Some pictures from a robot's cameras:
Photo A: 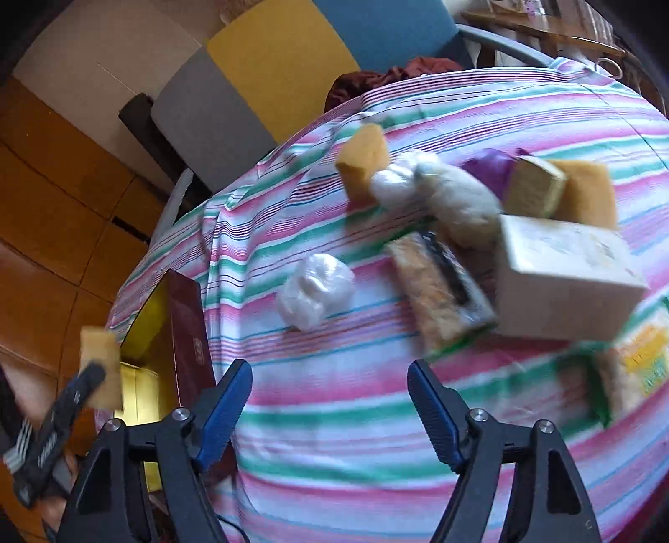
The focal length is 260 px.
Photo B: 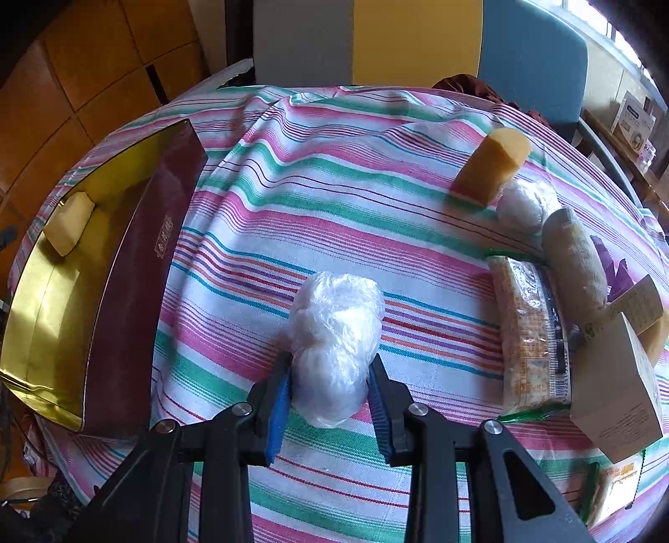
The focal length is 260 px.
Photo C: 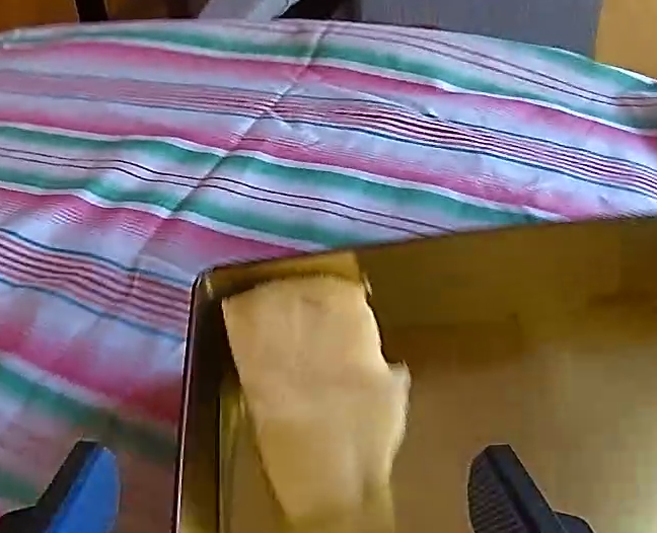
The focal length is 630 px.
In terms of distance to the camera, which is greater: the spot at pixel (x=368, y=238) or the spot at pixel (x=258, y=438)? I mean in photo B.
the spot at pixel (x=368, y=238)

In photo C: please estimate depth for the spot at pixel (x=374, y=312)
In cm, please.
26.0 centimetres

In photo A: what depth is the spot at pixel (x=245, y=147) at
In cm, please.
80.2 centimetres

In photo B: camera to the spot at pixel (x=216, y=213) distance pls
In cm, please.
17.0 centimetres

